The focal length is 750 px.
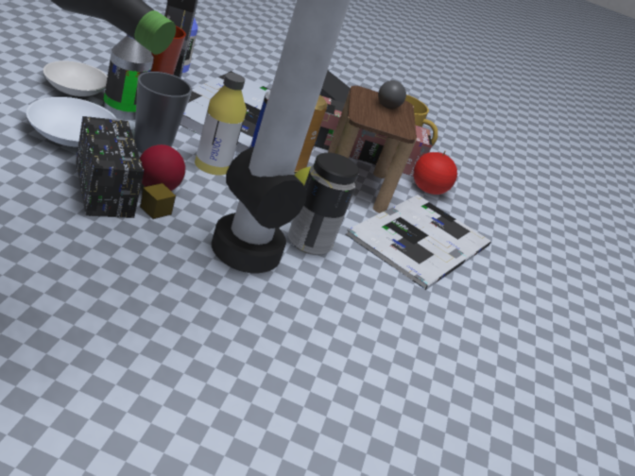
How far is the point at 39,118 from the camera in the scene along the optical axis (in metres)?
1.087

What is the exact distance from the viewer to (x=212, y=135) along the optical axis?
109.5cm

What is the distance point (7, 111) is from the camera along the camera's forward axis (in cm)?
109.8

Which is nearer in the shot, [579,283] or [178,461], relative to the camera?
[178,461]

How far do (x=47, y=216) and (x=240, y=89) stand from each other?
329 mm

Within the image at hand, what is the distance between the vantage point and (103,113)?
3.722 feet

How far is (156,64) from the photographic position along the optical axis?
4.077ft

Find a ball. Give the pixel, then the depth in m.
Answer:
(392, 94), 1.156 m

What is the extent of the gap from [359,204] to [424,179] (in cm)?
14.2

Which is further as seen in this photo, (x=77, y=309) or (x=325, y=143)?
(x=325, y=143)

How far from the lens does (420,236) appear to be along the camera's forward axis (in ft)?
3.760

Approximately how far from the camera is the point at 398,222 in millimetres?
1162

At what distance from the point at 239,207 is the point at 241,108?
0.211 m

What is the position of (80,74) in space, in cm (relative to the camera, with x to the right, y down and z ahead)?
(-39.8, -27.6, 124.8)

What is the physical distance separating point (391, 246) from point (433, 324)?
0.156 meters

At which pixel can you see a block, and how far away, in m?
(157, 201), 0.972 m

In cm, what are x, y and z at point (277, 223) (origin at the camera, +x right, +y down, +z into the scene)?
(-5.0, -1.8, 92.7)

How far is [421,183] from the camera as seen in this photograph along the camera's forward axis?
1271mm

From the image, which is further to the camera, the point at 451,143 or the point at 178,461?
the point at 451,143

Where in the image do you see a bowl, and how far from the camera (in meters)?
(63, 117), 1.121 meters
